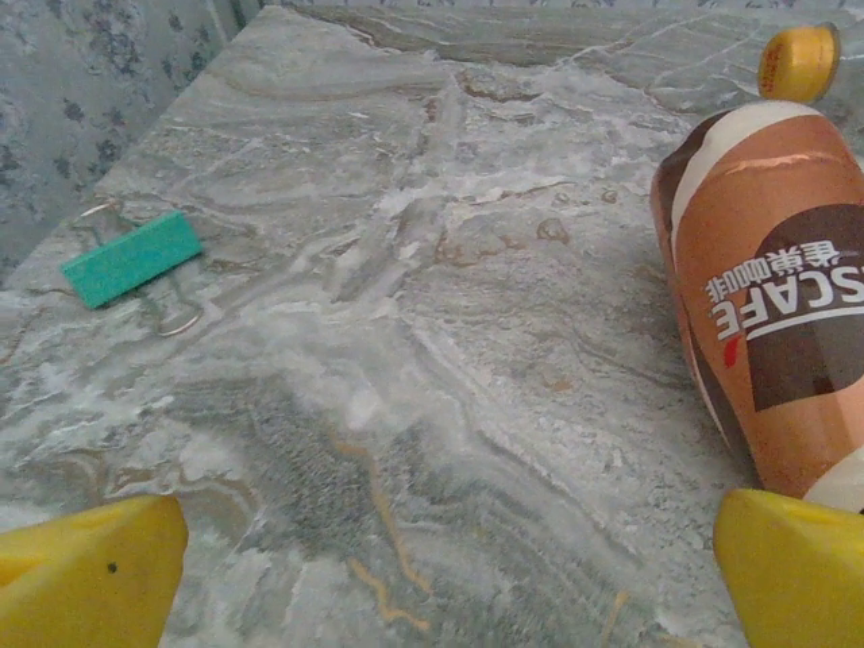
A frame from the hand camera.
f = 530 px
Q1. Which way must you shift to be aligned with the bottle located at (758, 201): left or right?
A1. right

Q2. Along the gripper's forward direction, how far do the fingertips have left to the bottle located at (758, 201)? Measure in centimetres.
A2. 7.4

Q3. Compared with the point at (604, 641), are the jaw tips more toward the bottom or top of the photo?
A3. top

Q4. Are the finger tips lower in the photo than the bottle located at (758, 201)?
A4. yes

